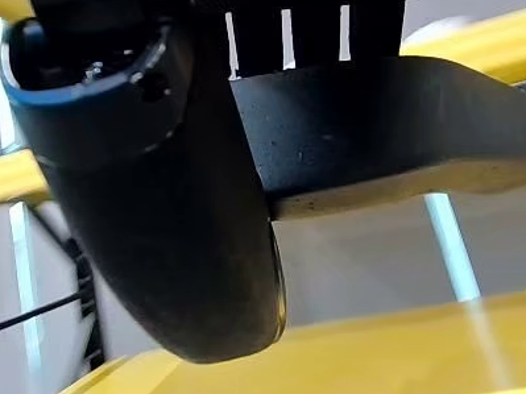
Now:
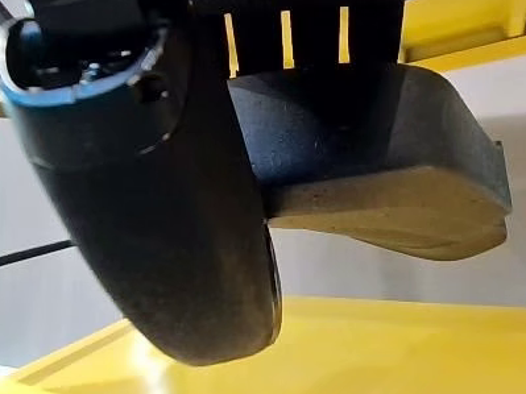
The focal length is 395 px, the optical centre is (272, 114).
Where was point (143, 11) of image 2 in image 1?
on the gripper
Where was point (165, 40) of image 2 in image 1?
on the gripper
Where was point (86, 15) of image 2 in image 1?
on the gripper
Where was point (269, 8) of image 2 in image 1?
on the gripper
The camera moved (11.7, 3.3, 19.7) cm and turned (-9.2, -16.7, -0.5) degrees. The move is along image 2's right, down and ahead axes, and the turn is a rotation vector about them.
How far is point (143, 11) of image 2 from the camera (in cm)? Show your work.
Same point in image 1: it moves with the camera, so can't triangulate
Estimated depth ≈ 5.6 cm
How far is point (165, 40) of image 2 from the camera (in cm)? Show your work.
Same point in image 1: it moves with the camera, so can't triangulate
Estimated depth ≈ 5.5 cm
